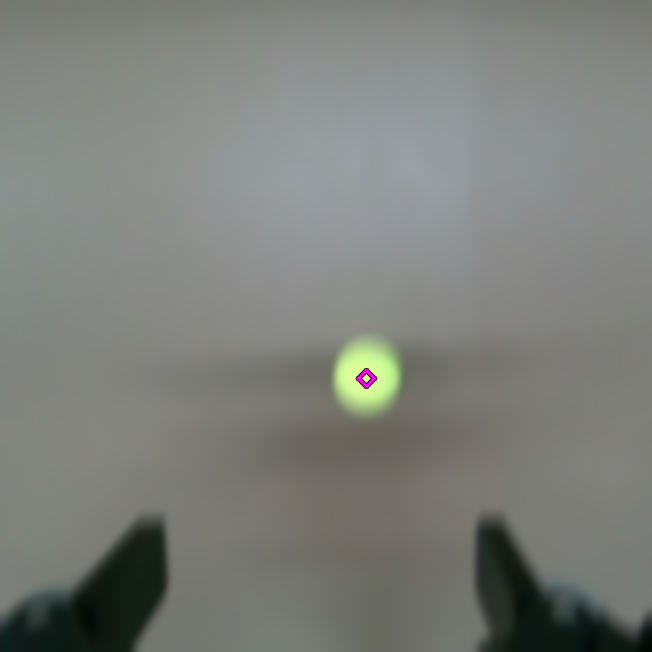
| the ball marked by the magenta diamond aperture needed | 6.4 cm |
